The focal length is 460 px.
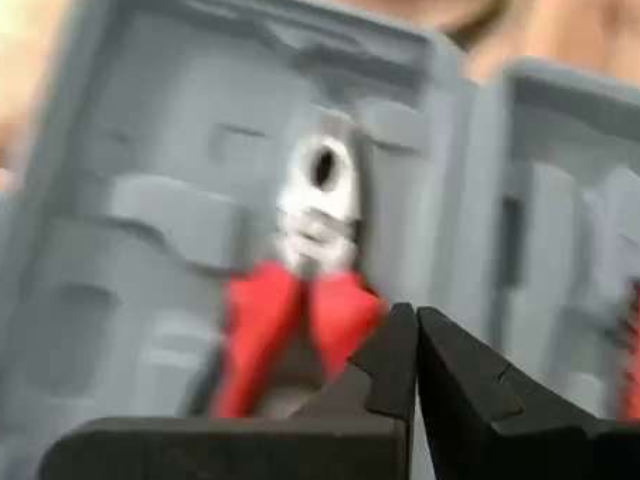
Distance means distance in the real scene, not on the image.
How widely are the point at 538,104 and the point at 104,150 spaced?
153mm

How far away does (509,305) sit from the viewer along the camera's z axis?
0.144m

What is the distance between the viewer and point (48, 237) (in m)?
0.151

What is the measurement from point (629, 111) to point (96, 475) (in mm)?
190

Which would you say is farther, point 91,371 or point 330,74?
point 330,74

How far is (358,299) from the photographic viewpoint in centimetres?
13.2

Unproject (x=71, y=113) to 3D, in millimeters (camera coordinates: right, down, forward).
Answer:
(-80, -41, 158)

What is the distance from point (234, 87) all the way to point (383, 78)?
2.08 inches

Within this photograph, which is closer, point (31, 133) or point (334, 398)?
point (334, 398)

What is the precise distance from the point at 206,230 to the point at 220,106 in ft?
0.148

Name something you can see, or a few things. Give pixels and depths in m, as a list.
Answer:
- red-handled pliers (303, 276): 0.139 m

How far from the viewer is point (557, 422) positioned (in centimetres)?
5.4

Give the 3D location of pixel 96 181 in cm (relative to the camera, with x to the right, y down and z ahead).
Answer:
(-7.0, -1.8, 15.4)

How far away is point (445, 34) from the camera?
0.178 m

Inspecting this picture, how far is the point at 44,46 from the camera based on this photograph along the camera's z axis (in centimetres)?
16.4

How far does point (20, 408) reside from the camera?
0.452 feet

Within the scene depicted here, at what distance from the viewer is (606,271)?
14.9 centimetres
